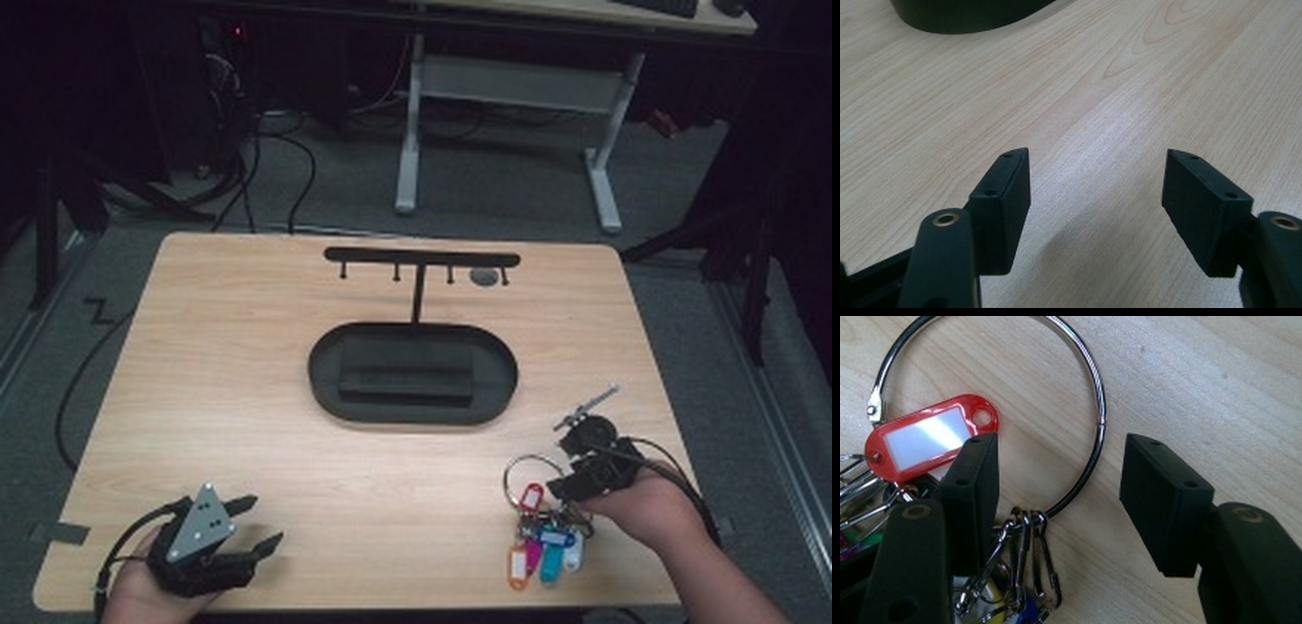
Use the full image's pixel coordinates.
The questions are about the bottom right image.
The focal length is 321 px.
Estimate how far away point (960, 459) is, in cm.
8.4
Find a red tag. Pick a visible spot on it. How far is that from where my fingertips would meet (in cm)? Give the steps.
Where the fingertips would meet: at (1059, 472), depth ≈ 11.2 cm
Red tag: at (929, 436), depth ≈ 11.2 cm
Forward = object depth − fingertip depth = 11.2 − 11.2 = 0.0 cm
Right of the fingertips ≈ -4.6 cm
Down from the fingertips ≈ -1.2 cm
Straight-line distance = √(forward² + right² + down²) = √(0.0² + (-4.6)² + (-1.2)²) = 4.8 cm
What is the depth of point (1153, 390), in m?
0.121
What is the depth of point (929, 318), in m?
0.118
